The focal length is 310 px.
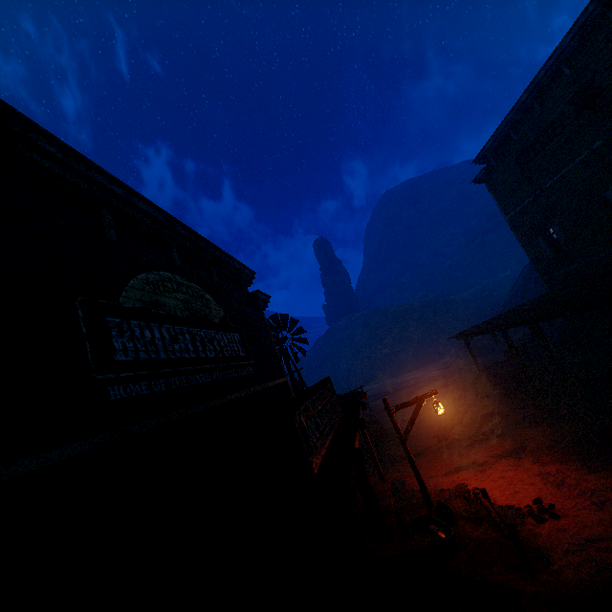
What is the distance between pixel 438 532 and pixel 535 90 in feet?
57.0

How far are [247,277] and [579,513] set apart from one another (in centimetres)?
1036

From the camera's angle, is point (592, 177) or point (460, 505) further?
point (592, 177)

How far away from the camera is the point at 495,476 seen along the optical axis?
30.7ft

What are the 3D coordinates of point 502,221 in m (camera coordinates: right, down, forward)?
(46.80, -20.15, 72.88)

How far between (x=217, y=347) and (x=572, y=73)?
16.7 m

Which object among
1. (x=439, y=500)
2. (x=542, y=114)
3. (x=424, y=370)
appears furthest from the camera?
(x=424, y=370)

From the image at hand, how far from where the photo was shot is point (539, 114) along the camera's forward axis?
45.0 ft

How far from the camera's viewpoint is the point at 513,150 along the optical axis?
15695mm

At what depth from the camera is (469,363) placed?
3088 cm

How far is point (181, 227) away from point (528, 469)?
38.3 ft

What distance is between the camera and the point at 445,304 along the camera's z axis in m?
55.5

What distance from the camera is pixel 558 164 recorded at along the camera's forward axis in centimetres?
1376

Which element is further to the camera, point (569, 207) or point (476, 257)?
point (476, 257)

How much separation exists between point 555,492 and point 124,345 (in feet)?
33.6

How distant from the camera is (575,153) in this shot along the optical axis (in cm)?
1291

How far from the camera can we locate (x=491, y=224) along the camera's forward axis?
246ft

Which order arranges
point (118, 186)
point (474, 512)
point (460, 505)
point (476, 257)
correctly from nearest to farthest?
point (118, 186), point (474, 512), point (460, 505), point (476, 257)

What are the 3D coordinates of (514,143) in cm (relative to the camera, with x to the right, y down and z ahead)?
(1058, -821, 1550)

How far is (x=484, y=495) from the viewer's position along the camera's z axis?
724 cm

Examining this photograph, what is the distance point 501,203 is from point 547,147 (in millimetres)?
4020

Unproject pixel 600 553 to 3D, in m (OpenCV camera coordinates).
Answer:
(5.38, 4.52, 5.59)

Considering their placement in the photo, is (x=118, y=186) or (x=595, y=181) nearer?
(x=118, y=186)
